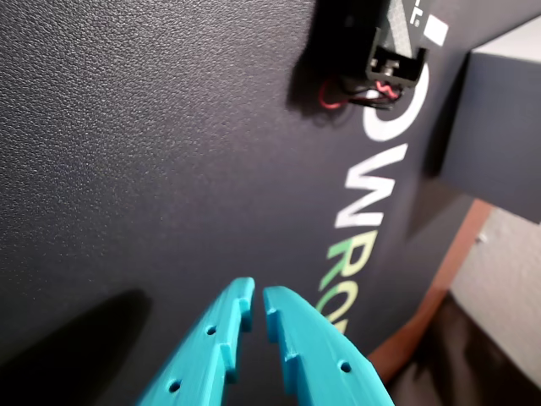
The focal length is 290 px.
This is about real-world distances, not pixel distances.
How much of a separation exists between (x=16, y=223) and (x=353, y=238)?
230mm

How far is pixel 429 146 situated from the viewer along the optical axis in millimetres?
271

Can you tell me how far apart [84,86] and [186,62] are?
40mm

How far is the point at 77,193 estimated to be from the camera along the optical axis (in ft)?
0.353

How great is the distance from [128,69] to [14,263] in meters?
0.081

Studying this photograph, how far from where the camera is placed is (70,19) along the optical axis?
3.54 inches

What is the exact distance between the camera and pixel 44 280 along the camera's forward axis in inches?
4.52

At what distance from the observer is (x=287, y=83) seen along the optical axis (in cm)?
14.8

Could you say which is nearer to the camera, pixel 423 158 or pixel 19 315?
pixel 19 315

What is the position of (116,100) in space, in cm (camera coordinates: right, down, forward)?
(-4.7, -4.4, 10.6)

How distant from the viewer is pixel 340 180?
208mm

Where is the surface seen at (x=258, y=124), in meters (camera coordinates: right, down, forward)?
(0.006, -0.049, 0.148)

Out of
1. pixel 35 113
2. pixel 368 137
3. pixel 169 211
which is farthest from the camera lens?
pixel 368 137

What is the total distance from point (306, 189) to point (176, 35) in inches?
4.46

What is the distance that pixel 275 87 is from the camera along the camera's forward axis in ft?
0.474

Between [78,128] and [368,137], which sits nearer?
[78,128]

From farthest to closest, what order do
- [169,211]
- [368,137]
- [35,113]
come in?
[368,137], [169,211], [35,113]

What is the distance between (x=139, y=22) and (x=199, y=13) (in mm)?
25

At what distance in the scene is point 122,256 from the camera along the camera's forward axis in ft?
0.419

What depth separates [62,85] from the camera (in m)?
0.094

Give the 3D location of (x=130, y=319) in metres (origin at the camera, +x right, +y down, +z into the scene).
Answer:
(-0.058, 0.048, 0.146)
